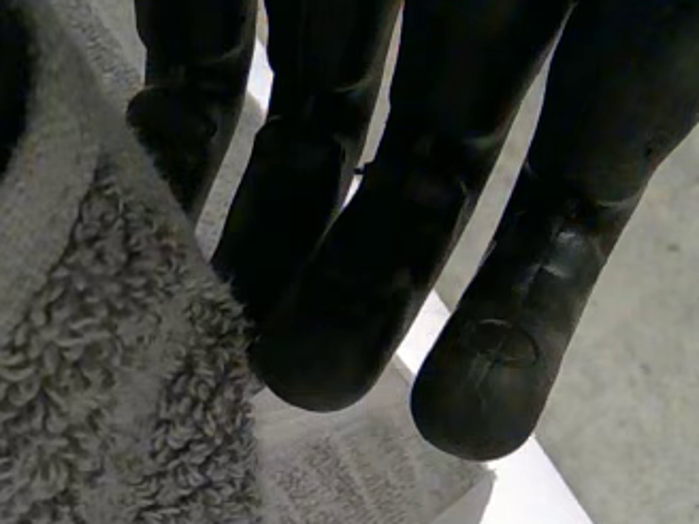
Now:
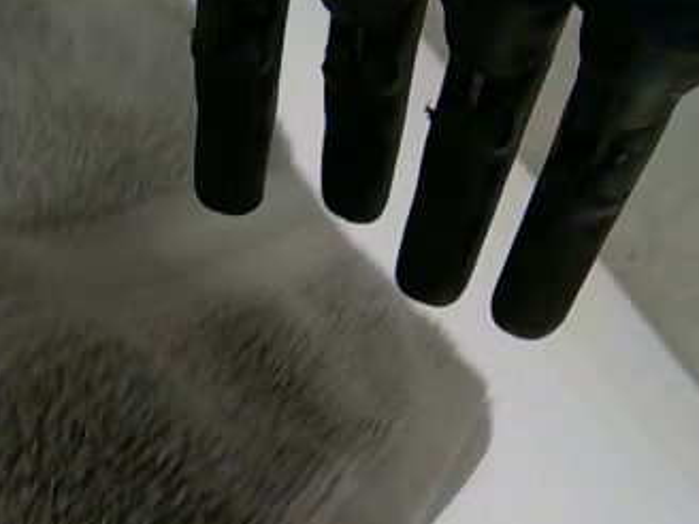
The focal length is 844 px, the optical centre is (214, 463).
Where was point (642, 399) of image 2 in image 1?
out of view
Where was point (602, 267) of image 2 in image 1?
out of view
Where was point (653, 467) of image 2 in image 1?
out of view
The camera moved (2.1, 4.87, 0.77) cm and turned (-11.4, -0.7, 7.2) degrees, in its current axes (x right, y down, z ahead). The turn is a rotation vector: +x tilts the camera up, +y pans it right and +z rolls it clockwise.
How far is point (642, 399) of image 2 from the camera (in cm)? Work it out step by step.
In image 1: out of view, so can't triangulate
Depth by eye ≈ 45.8 cm
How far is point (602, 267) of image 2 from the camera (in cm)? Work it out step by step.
In image 1: out of view, so can't triangulate
Depth by eye ≈ 56.5 cm
